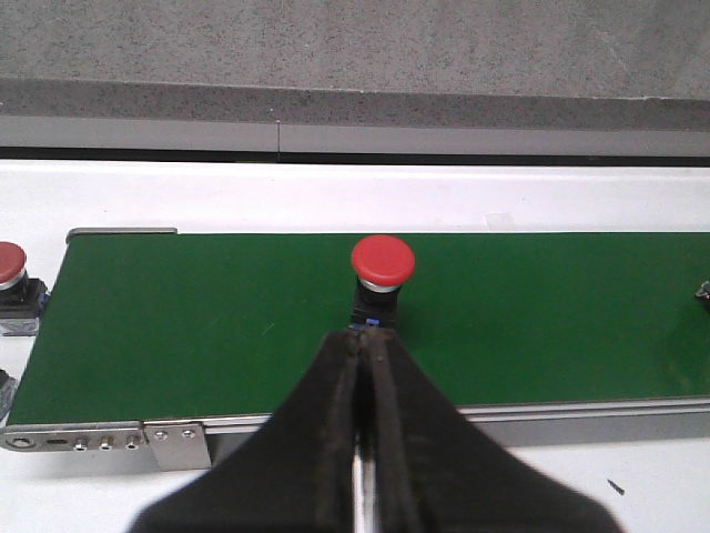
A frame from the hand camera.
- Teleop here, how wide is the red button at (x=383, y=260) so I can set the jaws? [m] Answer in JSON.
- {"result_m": 0.039}
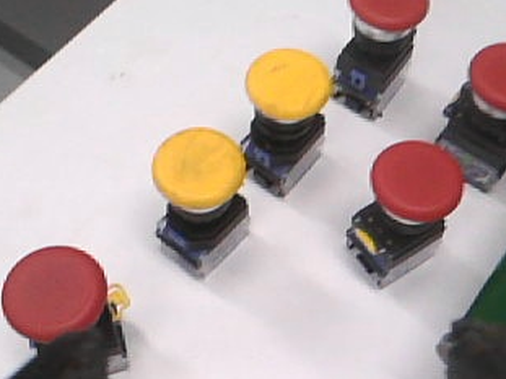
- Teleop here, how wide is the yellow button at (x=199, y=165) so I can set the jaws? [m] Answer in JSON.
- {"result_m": 0.037}
